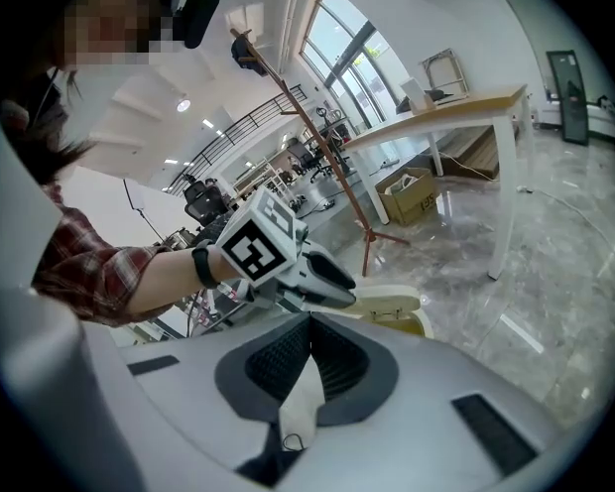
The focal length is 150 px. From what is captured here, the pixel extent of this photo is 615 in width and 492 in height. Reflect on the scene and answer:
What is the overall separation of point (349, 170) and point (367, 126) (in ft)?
12.955

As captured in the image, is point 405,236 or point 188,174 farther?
point 188,174

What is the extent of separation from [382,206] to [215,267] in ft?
4.176

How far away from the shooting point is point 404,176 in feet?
3.722

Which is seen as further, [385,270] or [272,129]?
[272,129]

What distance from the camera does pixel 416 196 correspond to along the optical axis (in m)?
0.928

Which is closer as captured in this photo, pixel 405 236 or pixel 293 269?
pixel 293 269

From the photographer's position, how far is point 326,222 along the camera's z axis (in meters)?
1.288

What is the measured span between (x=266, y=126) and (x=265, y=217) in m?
6.975

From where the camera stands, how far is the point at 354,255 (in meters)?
1.223

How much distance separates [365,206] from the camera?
1.283 m

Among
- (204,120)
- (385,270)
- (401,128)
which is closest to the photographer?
(401,128)

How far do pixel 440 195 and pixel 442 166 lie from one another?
448 mm

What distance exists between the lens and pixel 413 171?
1049mm

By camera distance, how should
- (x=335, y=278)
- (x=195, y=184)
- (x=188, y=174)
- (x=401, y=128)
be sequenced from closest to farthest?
(x=335, y=278) → (x=401, y=128) → (x=195, y=184) → (x=188, y=174)

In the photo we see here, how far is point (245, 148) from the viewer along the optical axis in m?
5.171

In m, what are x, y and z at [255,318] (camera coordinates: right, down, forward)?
(-0.523, 0.733, 1.386)

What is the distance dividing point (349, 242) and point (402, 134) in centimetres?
100.9

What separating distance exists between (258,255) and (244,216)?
1.56 inches

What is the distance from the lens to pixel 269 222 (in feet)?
0.452

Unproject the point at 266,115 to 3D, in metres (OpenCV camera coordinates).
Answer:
(-1.722, -5.295, 4.802)

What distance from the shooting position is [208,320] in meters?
1.083

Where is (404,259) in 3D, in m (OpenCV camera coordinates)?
(0.642, 0.093, 0.889)
